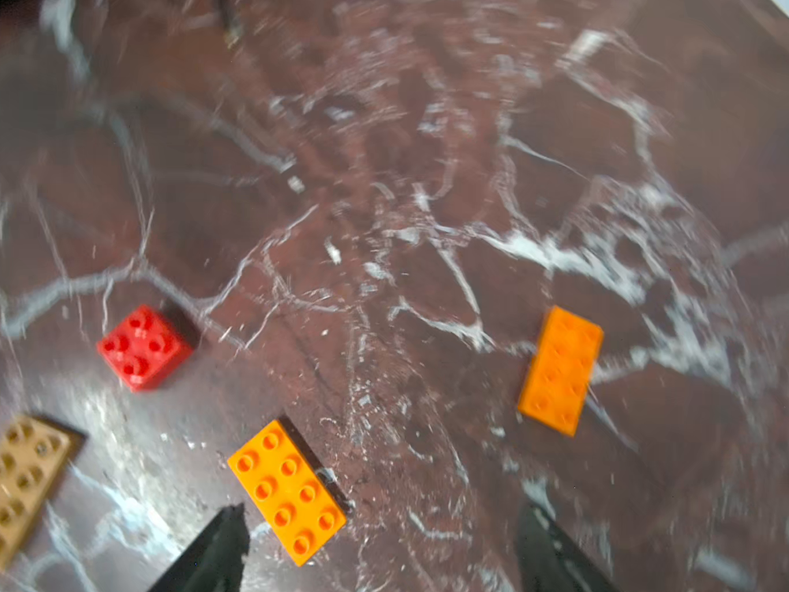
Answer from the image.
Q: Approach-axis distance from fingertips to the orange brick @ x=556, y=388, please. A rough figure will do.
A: 122 millimeters.
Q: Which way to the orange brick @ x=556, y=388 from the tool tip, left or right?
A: Right.
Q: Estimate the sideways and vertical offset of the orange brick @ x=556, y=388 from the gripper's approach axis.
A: 102 millimeters to the right and 57 millimeters down.
